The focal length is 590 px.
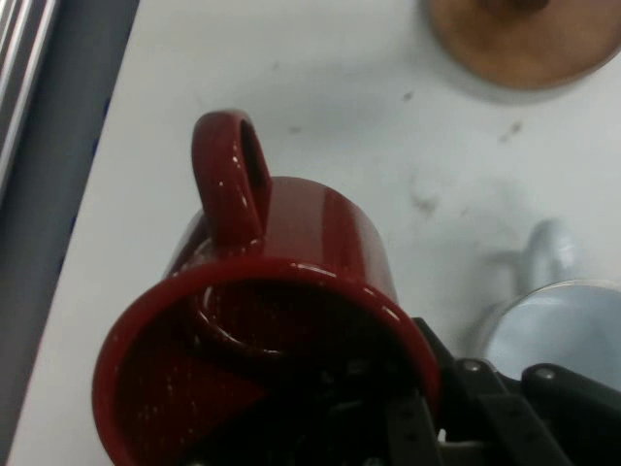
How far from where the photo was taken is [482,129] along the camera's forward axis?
0.423 metres

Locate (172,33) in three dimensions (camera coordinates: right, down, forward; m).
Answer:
(-0.110, -0.158, 0.470)

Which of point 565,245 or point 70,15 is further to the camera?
point 70,15

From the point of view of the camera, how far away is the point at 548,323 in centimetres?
39.5

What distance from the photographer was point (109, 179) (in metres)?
0.463

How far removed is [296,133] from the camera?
446mm

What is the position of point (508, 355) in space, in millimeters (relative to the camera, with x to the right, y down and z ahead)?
(133, 83, 397)

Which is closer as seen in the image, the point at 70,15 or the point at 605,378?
the point at 605,378

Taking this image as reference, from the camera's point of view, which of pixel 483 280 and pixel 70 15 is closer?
pixel 483 280

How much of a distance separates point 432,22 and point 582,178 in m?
0.154

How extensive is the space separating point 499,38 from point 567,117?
0.241 ft

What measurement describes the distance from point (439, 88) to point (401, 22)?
0.195 feet

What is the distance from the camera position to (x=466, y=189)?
1.371 feet

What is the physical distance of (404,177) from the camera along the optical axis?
1.404 feet

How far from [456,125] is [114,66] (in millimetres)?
271

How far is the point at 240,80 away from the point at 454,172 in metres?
0.178

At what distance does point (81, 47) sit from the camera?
0.475 metres

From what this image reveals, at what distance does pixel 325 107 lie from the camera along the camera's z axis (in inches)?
17.55

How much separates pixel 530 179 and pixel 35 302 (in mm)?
384

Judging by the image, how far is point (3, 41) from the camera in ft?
1.425

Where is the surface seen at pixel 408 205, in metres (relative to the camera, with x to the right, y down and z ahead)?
(0.070, -0.020, 0.424)
